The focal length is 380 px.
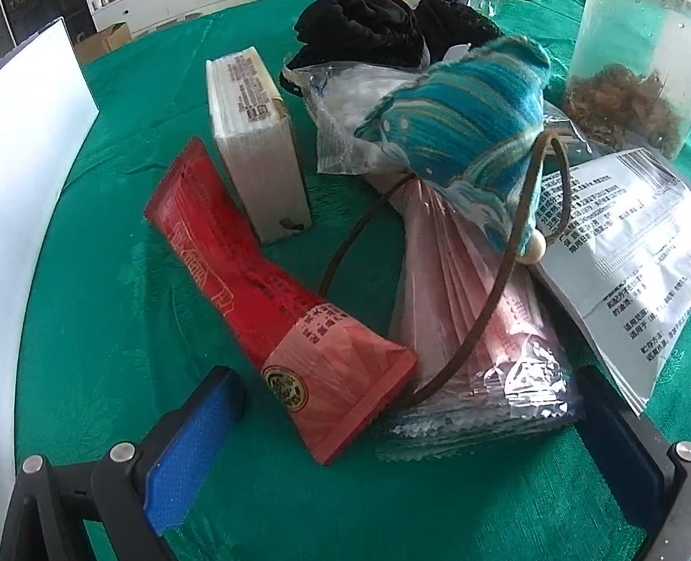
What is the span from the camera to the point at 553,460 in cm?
9.2

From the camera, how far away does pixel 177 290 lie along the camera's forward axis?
0.146 m

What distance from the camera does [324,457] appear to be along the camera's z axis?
10.2 cm

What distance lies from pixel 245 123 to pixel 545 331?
10.7 centimetres

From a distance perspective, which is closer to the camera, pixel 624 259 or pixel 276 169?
pixel 624 259

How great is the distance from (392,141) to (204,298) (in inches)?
3.70

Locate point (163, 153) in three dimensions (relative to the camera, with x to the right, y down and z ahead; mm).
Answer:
(-113, -74, 204)

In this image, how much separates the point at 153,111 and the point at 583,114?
0.286m

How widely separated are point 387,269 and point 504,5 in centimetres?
36.0

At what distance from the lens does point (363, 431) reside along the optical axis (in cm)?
10.7

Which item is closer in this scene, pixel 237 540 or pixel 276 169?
pixel 237 540

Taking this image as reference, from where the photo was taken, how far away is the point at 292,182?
0.129 meters

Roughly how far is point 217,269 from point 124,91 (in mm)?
292

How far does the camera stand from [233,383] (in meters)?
0.112

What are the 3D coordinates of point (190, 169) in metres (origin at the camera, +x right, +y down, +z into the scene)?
(-0.064, -0.043, 0.141)

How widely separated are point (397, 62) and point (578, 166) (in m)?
0.081

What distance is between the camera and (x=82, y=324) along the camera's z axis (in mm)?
143

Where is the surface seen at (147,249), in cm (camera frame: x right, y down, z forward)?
(-9.4, -1.3, 16.1)

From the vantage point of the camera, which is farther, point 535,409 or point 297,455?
point 297,455

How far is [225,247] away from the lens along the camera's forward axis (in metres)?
0.119

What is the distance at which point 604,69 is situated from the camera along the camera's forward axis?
0.130 m
